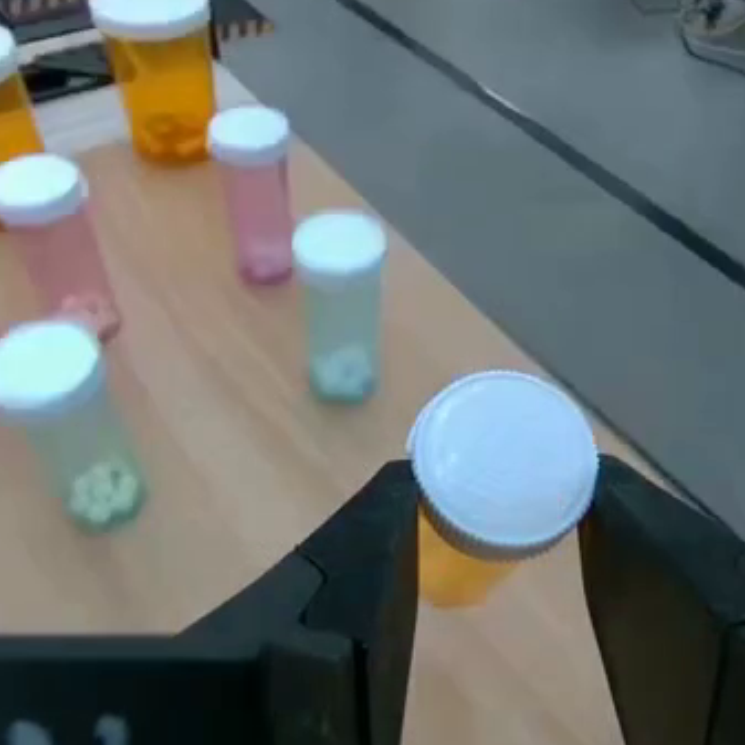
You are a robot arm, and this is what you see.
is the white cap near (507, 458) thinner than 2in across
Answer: Yes.
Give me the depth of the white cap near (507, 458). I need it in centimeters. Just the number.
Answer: 10
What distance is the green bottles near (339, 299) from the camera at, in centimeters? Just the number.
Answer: 20
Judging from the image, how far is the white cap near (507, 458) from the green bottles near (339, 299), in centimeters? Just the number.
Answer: 12
